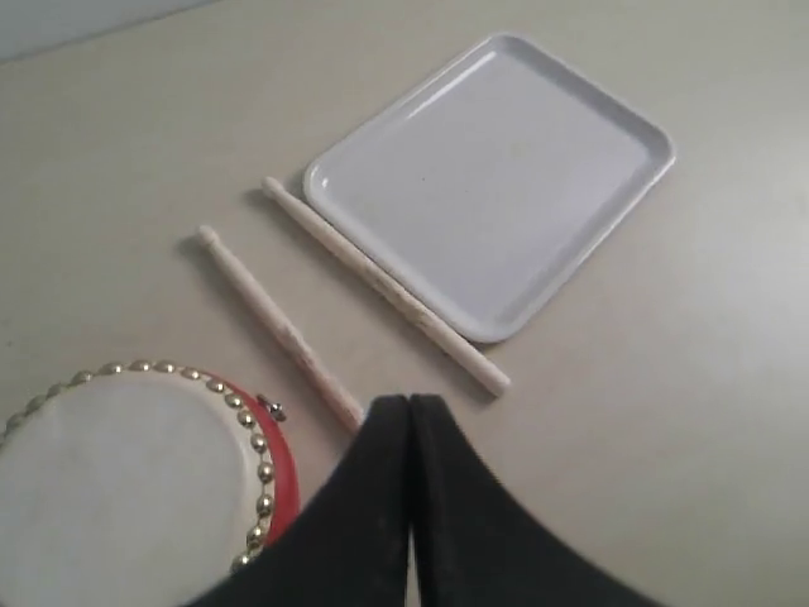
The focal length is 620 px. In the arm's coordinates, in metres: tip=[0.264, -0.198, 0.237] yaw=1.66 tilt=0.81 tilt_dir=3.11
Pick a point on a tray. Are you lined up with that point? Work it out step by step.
Tray: at (489, 180)
Where the gripper would land, going straight down: (345, 530)
Offset right in the picture: about 0.102 m
Offset up in the picture: about 0.252 m
Picture right, in the arm's axes = (cos(yaw), sin(yaw)) = (cos(1.66), sin(1.66)) = (-0.089, 0.996)
Picture up, in the arm's axes = (-sin(yaw), cos(yaw)) = (-0.996, -0.089)
Move = offset right * picture right + offset up * picture up = 0.102 * (-0.089, 0.996) + 0.252 * (-0.996, -0.089) = (-0.260, 0.079) m
Target = tip + move = (0.264, -0.198) + (-0.260, 0.079) = (0.004, -0.119) m
Length of the move = sqrt((-0.260)^2 + 0.079^2) = 0.272 m
Lined up (within 0.02 m)? 0.272 >= 0.02, so no
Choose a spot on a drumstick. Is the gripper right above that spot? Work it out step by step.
Drumstick: at (417, 312)
Where the gripper would land, going straight down: (345, 530)
Offset right in the picture: about 0.043 m
Offset up in the picture: about 0.134 m
Picture right, in the arm's axes = (cos(yaw), sin(yaw)) = (cos(1.66), sin(1.66)) = (-0.089, 0.996)
Picture up, in the arm's axes = (-sin(yaw), cos(yaw)) = (-0.996, -0.089)
Move = offset right * picture right + offset up * picture up = 0.043 * (-0.089, 0.996) + 0.134 * (-0.996, -0.089) = (-0.137, 0.031) m
Target = tip + move = (0.264, -0.198) + (-0.137, 0.031) = (0.127, -0.167) m
Length of the move = sqrt((-0.137)^2 + 0.031^2) = 0.140 m
Lined up (within 0.02 m)? 0.140 >= 0.02, so no
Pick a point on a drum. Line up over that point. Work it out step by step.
Drum: at (147, 474)
Where the gripper would land, going straight down: (345, 530)
Offset right in the picture: about -0.086 m
Offset up in the picture: about 0.014 m
Picture right, in the arm's axes = (cos(yaw), sin(yaw)) = (cos(1.66), sin(1.66)) = (-0.089, 0.996)
Picture up, in the arm's axes = (-sin(yaw), cos(yaw)) = (-0.996, -0.089)
Move = offset right * picture right + offset up * picture up = -0.086 * (-0.089, 0.996) + 0.014 * (-0.996, -0.089) = (-0.006, -0.087) m
Target = tip + move = (0.264, -0.198) + (-0.006, -0.087) = (0.258, -0.285) m
Length of the move = sqrt((-0.006)^2 + (-0.087)^2) = 0.087 m
Lined up before moving (within 0.02 m)? 0.087 >= 0.02, so no
